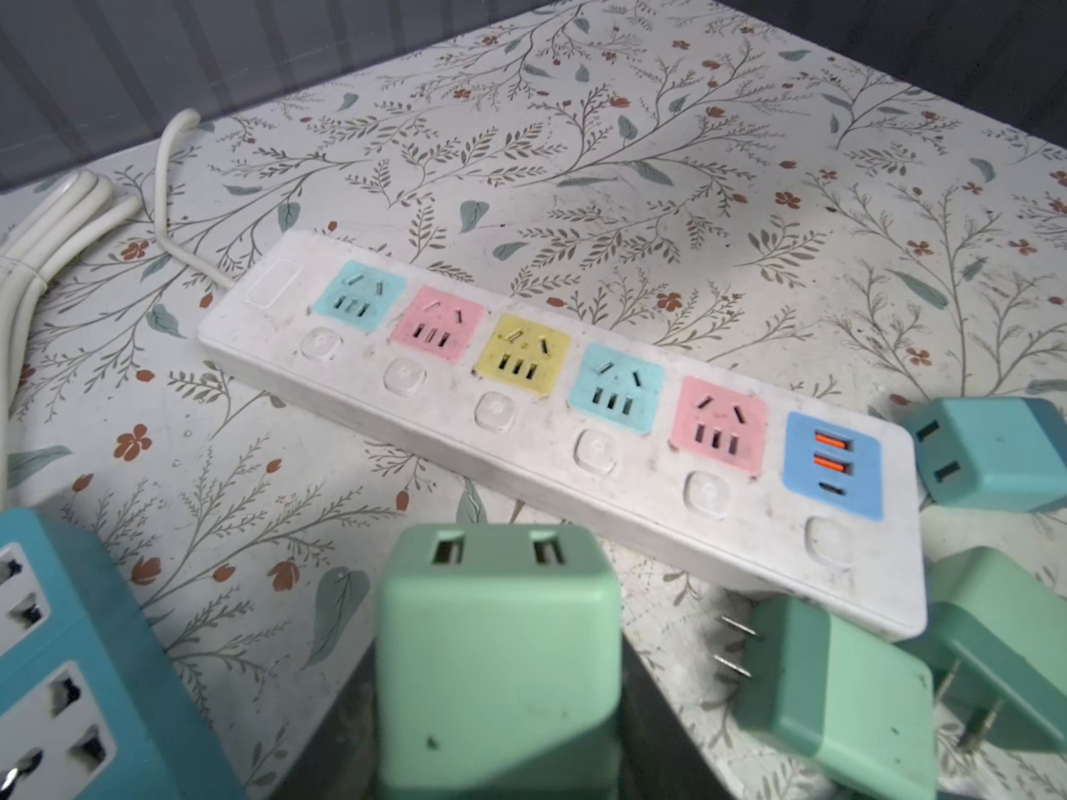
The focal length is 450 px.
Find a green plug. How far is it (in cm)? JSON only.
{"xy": [835, 693], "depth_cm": 13.6}
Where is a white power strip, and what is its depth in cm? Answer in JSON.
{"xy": [755, 485], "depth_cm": 16.6}
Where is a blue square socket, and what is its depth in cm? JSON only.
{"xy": [831, 454], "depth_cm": 17.2}
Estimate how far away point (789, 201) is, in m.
0.297
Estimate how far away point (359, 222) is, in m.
0.287
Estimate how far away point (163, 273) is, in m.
0.263
